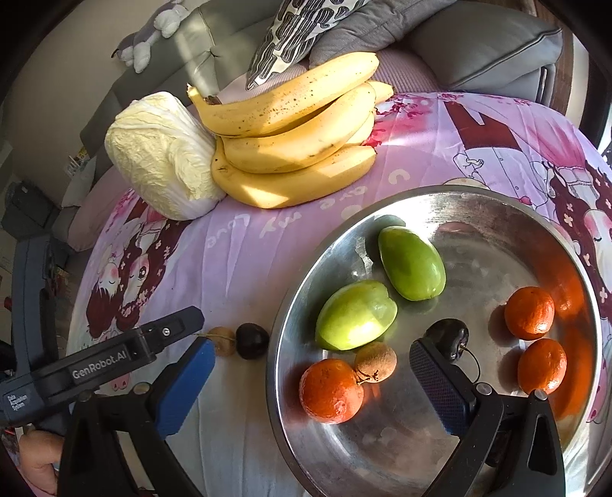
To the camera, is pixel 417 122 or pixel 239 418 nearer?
pixel 239 418

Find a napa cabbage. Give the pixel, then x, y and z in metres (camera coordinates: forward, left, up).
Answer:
[160,156], at (0.168, 0.140, 0.105)

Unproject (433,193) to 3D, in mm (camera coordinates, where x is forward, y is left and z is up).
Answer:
(142, -86, 54)

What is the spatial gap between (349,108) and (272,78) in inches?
15.40

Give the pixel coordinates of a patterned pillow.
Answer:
(294,34)

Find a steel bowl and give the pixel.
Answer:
(477,206)

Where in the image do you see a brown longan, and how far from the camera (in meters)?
[375, 361], 0.124 meters

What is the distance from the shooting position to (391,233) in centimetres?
14.7

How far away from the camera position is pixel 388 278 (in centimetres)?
16.3

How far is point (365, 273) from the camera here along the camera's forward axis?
0.549 ft

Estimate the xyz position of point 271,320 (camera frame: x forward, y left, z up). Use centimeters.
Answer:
(18.1, 3.1, -4.0)

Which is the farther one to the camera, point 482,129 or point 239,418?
point 482,129

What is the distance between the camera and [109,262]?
33.0cm

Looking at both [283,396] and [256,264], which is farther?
[256,264]

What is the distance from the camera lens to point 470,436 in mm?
42

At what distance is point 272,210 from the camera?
0.235m

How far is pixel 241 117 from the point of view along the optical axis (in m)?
0.170

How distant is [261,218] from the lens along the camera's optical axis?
0.768ft

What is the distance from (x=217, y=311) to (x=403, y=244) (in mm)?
168

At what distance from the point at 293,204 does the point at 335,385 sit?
6.69 inches

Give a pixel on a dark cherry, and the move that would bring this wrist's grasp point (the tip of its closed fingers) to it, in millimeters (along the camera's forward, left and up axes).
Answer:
(252, 340), offset (34, 44, -15)

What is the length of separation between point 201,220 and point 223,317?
144 millimetres
